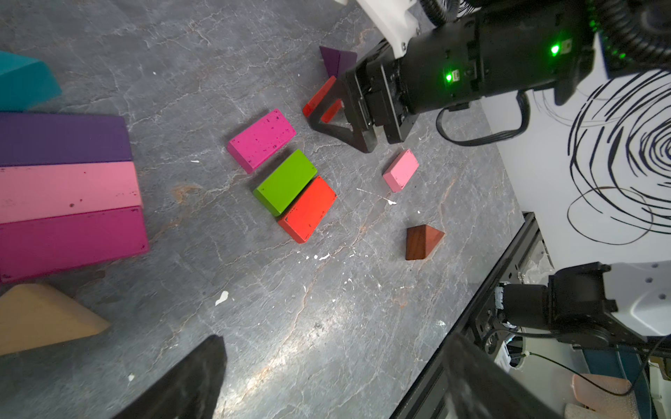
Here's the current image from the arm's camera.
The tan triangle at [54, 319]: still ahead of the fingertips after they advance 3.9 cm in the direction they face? No.
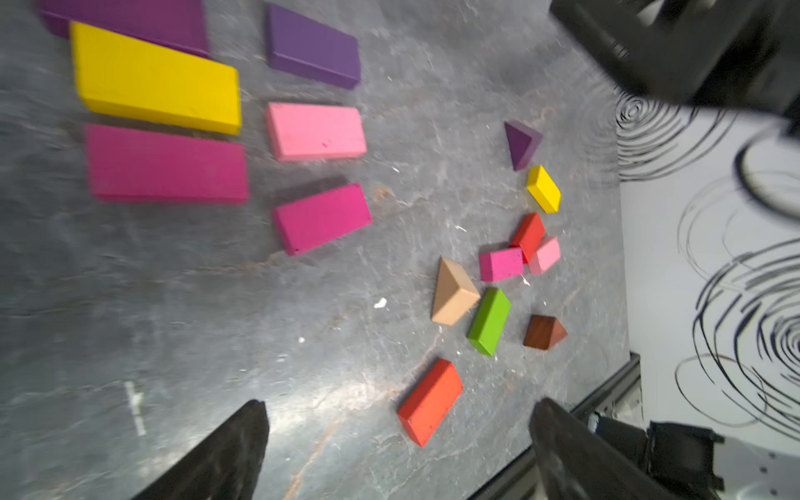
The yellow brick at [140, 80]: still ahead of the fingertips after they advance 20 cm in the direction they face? No.
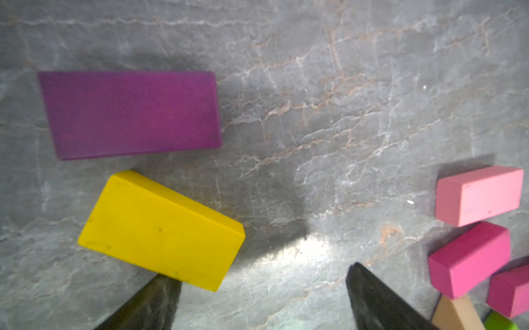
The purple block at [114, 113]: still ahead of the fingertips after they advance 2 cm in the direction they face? No.
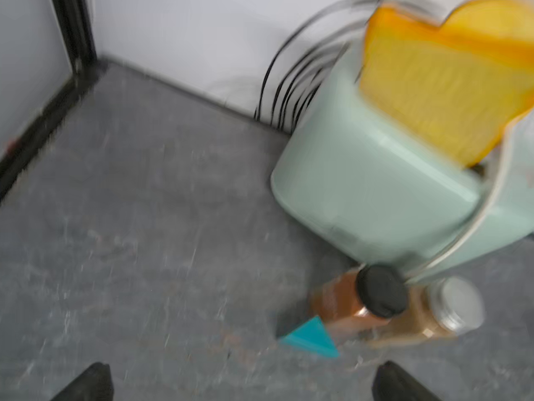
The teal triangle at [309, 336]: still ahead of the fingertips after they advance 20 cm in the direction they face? No.
